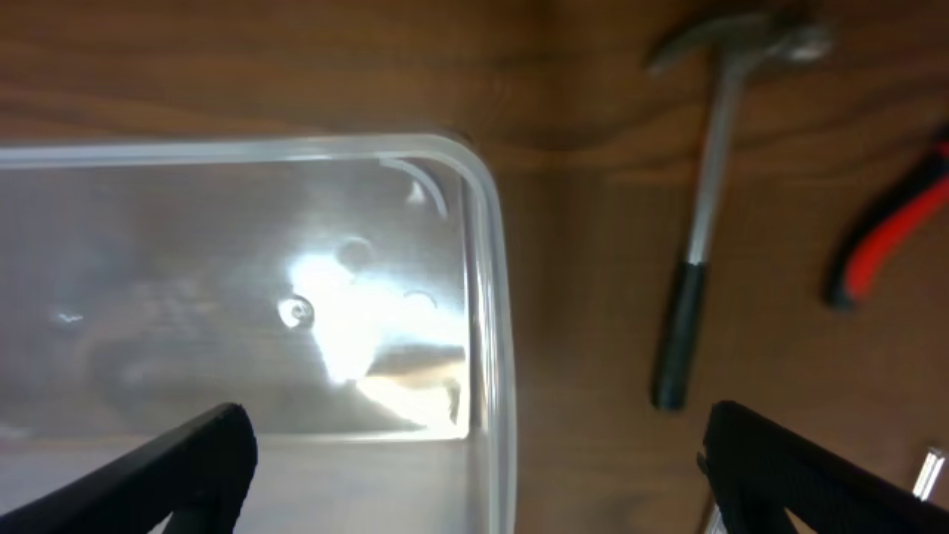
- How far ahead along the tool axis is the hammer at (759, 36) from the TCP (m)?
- 0.133m
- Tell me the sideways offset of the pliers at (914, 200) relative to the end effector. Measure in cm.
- Right by 19.1cm
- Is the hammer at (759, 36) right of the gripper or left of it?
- Right
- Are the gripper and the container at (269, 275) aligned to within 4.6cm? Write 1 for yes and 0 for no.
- 0
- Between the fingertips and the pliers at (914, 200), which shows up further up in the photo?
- The pliers at (914, 200)
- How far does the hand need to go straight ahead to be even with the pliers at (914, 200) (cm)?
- 12.9cm
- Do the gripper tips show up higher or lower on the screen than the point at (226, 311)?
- Lower
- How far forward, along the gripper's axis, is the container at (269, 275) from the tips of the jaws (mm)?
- 139mm
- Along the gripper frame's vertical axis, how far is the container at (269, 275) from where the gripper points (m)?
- Down by 0.031m
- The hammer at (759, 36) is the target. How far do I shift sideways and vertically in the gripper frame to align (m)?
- Right by 0.111m, up by 0.075m
